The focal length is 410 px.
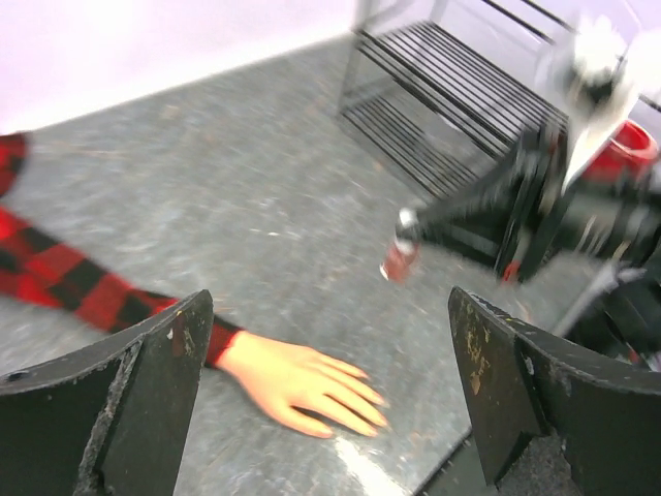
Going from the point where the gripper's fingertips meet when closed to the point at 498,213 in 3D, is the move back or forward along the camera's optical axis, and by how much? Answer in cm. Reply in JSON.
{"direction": "forward", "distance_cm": 12.8}

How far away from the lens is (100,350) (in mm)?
93

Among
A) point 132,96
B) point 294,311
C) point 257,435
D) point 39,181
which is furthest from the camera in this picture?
point 132,96

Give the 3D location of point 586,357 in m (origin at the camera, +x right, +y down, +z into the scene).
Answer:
(0.052, 0.022, 0.083)

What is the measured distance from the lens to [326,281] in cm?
54.5

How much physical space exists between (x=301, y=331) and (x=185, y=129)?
0.39 m

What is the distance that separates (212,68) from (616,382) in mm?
820

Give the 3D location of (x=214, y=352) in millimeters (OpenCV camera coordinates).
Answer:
(-127, 108, 420)

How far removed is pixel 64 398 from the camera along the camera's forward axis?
6.5cm

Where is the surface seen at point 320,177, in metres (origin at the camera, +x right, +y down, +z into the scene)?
(-0.025, -0.115, 0.649)

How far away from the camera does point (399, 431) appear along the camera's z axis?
455mm

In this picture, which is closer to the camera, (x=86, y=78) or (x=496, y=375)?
(x=496, y=375)

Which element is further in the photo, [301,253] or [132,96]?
[132,96]

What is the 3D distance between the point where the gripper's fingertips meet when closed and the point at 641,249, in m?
0.21

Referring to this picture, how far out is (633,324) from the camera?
45.8 centimetres

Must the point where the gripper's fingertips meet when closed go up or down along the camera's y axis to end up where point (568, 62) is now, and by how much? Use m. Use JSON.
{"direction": "up", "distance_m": 0.112}

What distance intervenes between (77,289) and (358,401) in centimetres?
32.7

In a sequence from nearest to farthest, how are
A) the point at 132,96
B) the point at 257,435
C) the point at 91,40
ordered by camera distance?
the point at 257,435 → the point at 91,40 → the point at 132,96

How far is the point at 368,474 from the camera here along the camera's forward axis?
0.42 meters

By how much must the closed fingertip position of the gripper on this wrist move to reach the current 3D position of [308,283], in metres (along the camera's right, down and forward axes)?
(-0.035, 0.027, 0.388)

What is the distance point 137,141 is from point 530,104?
680mm

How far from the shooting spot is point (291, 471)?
41.3 cm

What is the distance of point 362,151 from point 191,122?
28.8cm

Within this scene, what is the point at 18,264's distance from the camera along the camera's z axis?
0.43 meters

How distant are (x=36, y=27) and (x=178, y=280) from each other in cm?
39.1

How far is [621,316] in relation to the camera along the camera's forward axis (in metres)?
0.47

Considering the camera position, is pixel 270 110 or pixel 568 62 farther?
pixel 270 110
